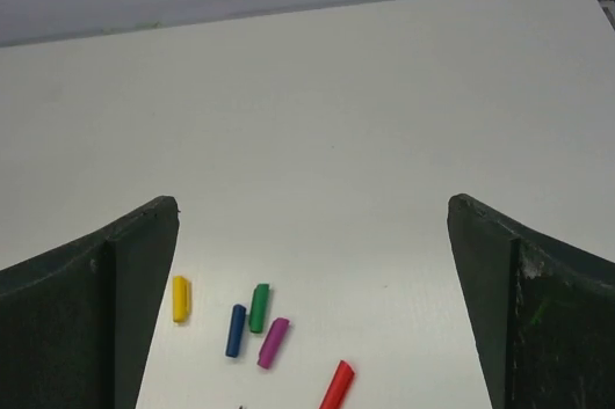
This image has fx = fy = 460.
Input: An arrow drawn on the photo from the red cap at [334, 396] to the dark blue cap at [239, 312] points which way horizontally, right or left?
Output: left
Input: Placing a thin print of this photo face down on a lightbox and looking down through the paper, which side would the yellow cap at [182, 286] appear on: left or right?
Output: right
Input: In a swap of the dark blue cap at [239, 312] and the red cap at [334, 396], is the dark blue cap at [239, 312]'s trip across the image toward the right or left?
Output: right
